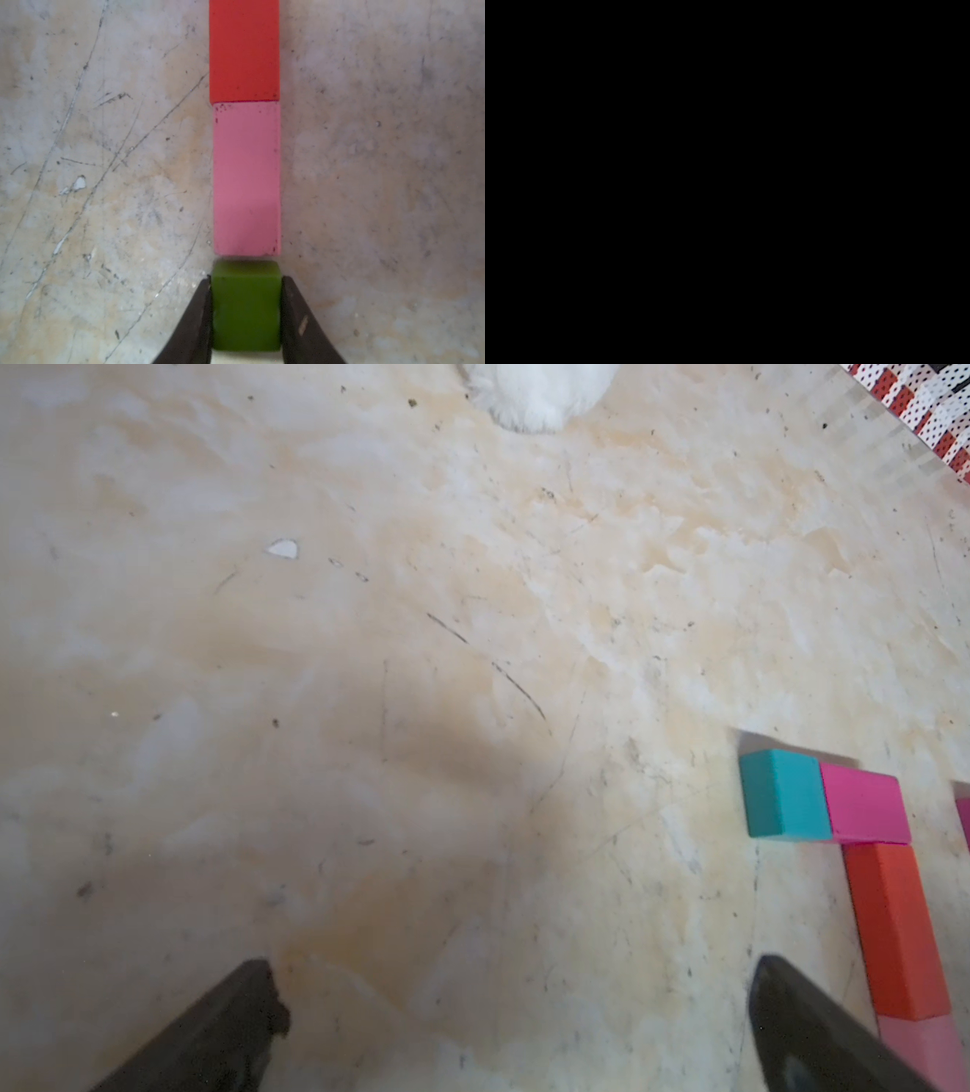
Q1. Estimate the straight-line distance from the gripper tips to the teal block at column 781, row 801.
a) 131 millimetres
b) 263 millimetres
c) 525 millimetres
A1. a

